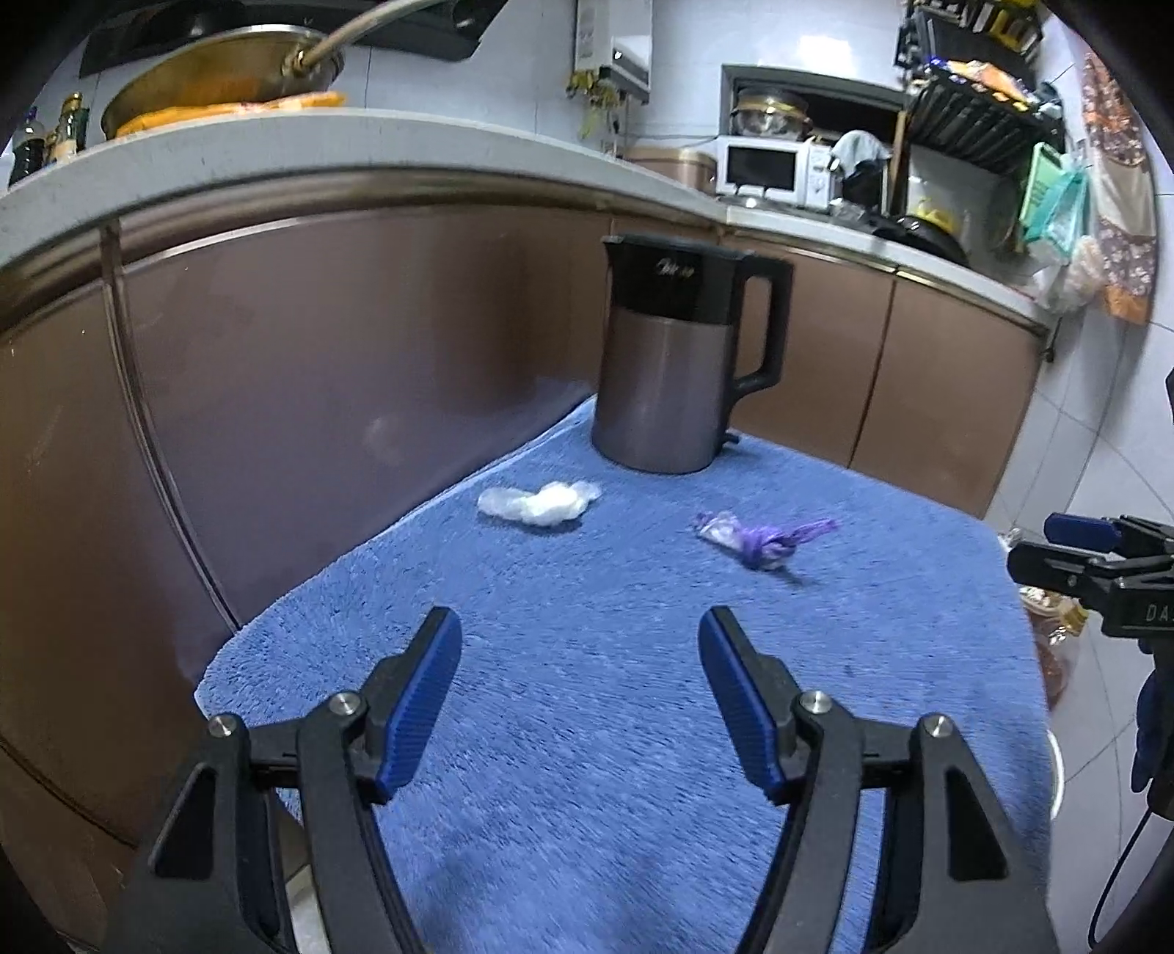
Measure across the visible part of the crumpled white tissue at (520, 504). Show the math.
Actual size ≈ 9.9 cm
Edge pixels: (476, 506), (590, 503)
Apparent size = √((590 - 476)² + (506 - 503)²) = 114 px
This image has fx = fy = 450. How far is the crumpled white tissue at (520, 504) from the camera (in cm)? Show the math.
Distance from the camera = focal length × actual size / apparent size = 450 × 9.9 / 114 = 39.1 cm
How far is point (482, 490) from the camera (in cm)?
42.6
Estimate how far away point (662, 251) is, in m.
0.36
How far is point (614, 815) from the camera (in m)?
0.18
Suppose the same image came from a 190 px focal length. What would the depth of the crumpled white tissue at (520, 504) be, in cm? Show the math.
Distance from the camera = focal length × actual size / apparent size = 190 × 9.9 / 114 = 16.5 cm
